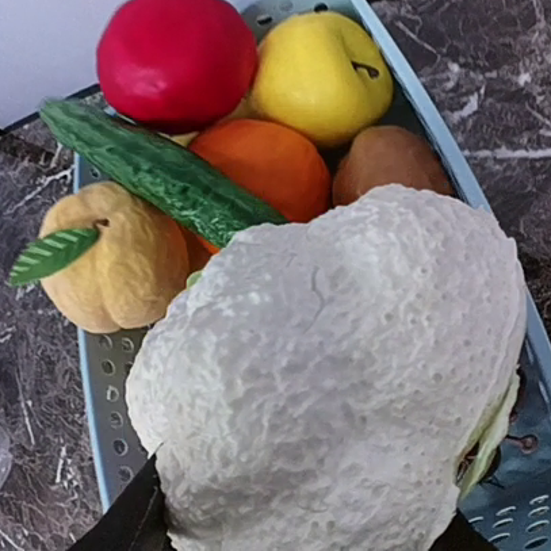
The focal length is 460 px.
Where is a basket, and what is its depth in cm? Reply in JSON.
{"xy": [540, 502], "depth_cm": 14.2}
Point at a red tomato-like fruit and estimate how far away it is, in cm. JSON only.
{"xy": [176, 50], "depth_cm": 19.2}
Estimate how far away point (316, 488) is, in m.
0.065
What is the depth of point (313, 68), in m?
0.214
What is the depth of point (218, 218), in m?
0.174
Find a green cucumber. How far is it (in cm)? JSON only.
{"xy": [152, 165], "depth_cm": 18.8}
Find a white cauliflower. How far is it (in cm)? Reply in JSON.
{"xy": [314, 389], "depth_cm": 7.0}
